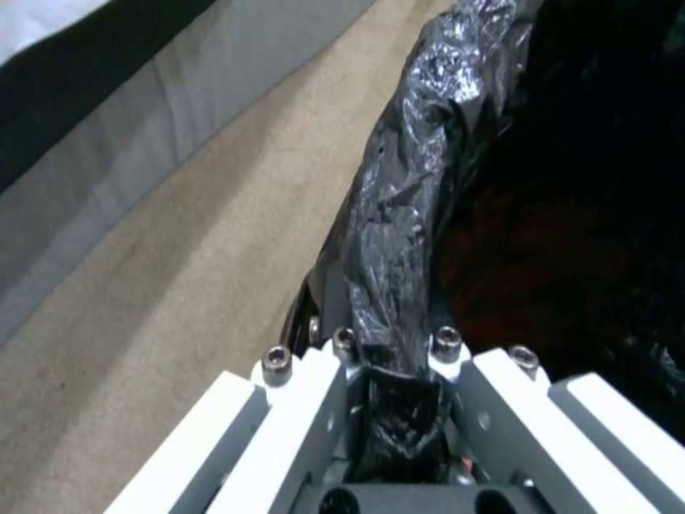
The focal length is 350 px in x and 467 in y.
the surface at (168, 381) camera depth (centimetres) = 42
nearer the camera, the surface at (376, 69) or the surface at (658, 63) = surface at (658, 63)
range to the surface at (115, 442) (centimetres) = 39
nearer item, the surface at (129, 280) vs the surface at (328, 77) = surface at (129, 280)
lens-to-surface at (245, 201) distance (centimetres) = 56
